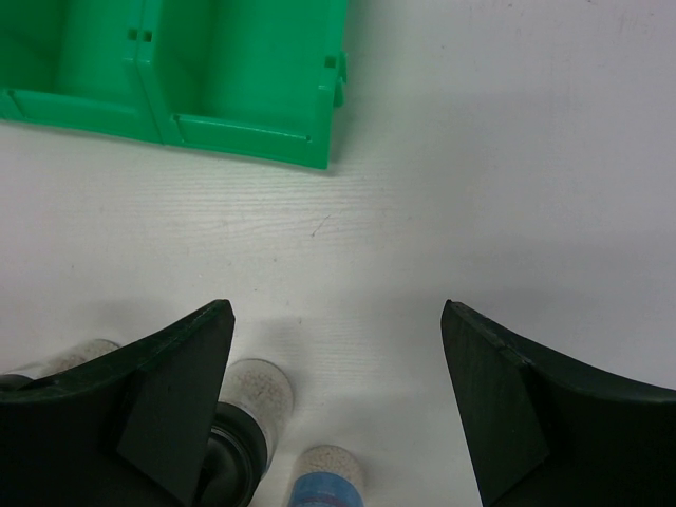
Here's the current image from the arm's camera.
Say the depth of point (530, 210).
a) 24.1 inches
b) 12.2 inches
b
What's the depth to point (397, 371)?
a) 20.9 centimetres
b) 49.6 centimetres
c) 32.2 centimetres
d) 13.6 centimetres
c
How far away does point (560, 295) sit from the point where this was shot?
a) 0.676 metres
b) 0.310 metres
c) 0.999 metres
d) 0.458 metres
b
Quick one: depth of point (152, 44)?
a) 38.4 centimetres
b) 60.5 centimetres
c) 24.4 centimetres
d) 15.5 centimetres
c
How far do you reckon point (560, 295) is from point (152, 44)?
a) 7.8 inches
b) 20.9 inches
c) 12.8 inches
c
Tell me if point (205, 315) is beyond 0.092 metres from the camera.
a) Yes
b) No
a
